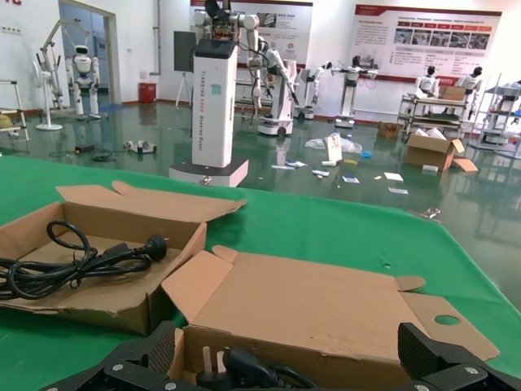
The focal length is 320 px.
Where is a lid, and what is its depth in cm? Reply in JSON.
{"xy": [168, 205], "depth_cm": 58.5}
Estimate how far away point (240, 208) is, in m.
0.668
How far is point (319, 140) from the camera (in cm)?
532.6
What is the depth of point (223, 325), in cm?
30.1
